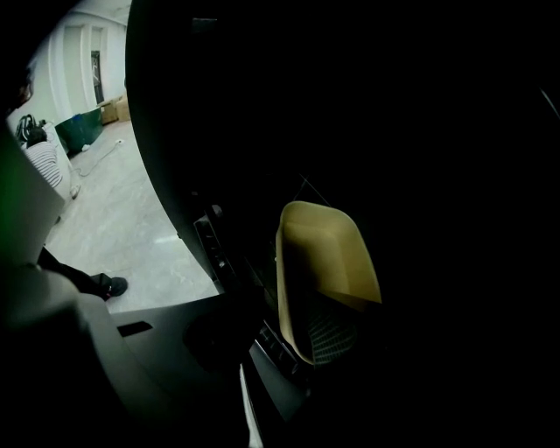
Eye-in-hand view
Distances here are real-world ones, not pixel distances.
The estimated distance from the spot at (163, 276) to the spot at (185, 266) is 154 mm.
Looking through the camera, the spot at (171, 285) is about 578 mm away.
The range from the camera to the spot at (185, 266) is 664 mm.
Between the spot at (196, 271) and the spot at (309, 209), the one that lies farther from the camera is the spot at (196, 271).
The distance between the camera and the spot at (184, 249) comes out to 707 mm.
